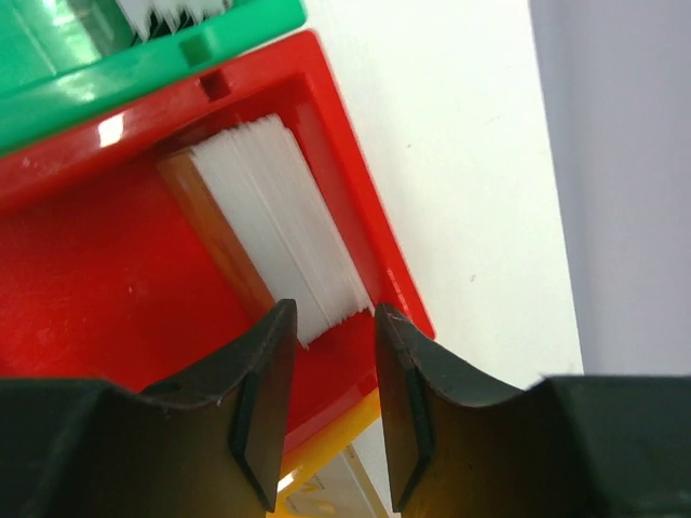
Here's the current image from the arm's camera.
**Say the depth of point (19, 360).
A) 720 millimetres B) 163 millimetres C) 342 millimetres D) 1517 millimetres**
B)

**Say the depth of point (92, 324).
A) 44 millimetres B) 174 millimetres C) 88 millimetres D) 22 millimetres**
B)

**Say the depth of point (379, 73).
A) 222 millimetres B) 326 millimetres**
A)

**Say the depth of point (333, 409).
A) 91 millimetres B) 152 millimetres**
B)

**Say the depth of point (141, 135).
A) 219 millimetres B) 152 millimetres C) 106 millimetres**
C)

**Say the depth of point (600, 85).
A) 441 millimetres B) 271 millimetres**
B)

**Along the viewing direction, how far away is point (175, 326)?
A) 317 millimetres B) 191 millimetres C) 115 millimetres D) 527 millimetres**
B)

